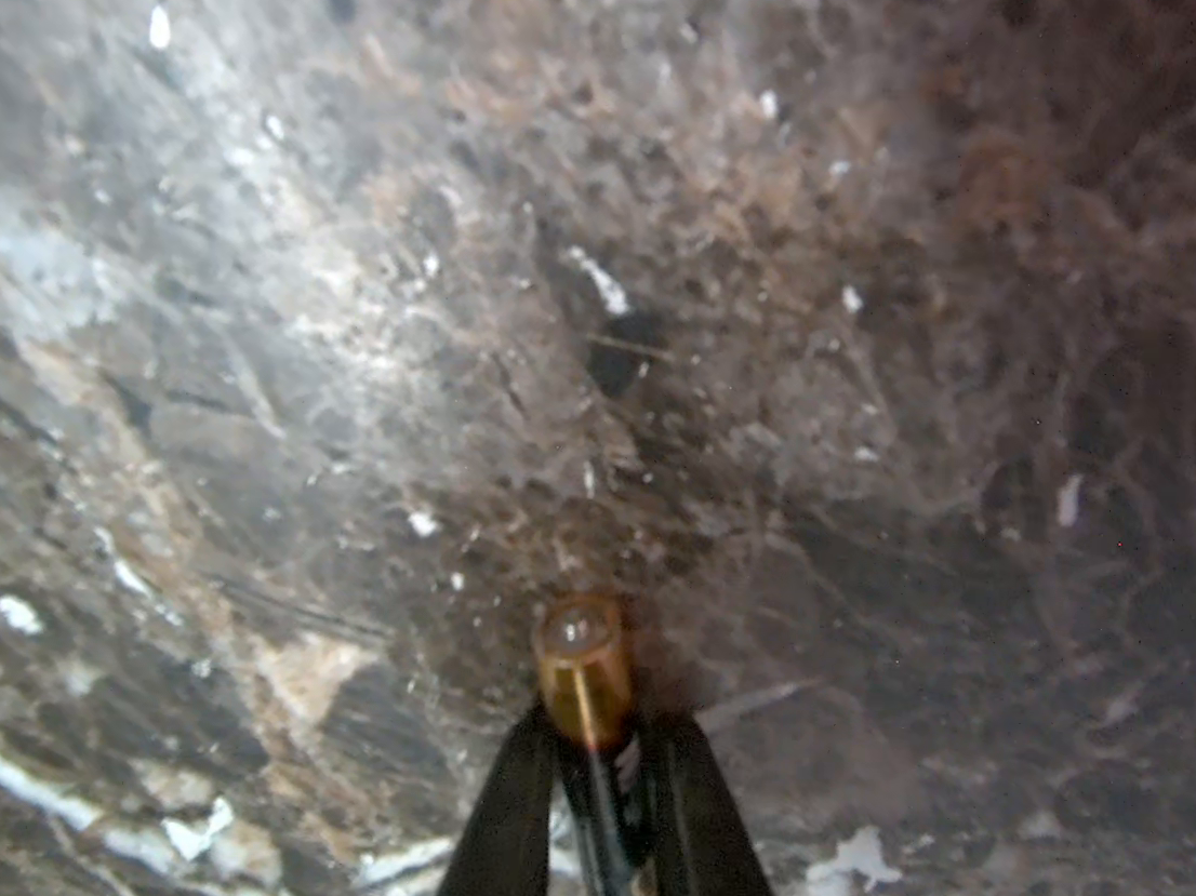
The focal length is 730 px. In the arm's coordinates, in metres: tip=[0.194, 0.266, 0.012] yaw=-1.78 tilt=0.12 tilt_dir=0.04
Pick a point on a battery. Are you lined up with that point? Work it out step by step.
Battery: at (584, 665)
Going straight down, the gripper lands at: (589, 761)
Gap right in the image: about -0.001 m
Gap up in the image: about 0.018 m
Image right, in the arm's axes = (cos(yaw), sin(yaw)) = (cos(-1.78), sin(-1.78)) = (-0.208, -0.978)
Image up, in the arm's axes = (-sin(yaw), cos(yaw)) = (0.978, -0.208)
Move = gap right * image right + gap up * image up = -0.001 * (-0.208, -0.978) + 0.018 * (0.978, -0.208) = (0.018, -0.003) m
Goal = tip + move = (0.194, 0.266) + (0.018, -0.003) = (0.212, 0.263) m
Distance to move = sqrt(0.018^2 + (-0.003)^2) = 0.018 m
Lined up (within 0.02 m)? 0.018 < 0.02, so yes
